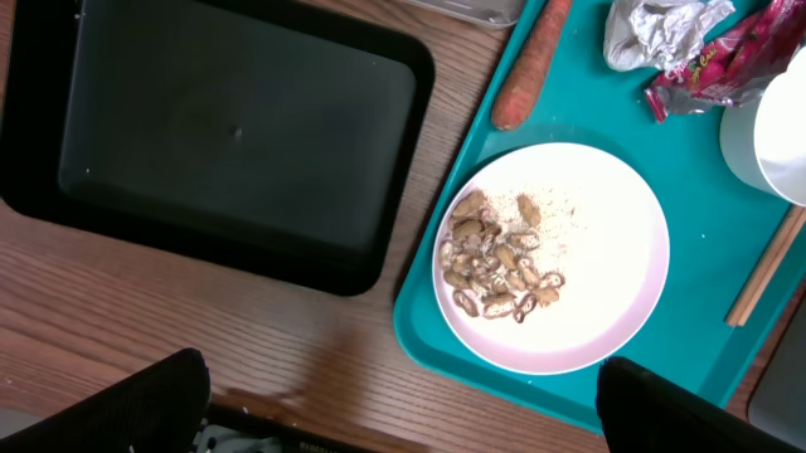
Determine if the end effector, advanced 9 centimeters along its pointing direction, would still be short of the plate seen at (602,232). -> Yes.
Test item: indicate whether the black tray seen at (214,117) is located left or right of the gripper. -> left
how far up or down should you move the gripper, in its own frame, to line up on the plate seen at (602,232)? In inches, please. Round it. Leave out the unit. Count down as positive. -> 3
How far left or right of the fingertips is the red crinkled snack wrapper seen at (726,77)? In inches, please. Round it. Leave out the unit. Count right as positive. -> 9
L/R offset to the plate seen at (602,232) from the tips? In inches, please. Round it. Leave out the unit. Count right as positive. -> 6
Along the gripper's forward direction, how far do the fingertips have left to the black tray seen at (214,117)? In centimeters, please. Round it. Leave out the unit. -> 24
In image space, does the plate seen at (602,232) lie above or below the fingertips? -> Above.
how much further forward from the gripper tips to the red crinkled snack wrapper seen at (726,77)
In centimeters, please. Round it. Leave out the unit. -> 24
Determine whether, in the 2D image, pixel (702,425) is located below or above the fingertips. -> Below.
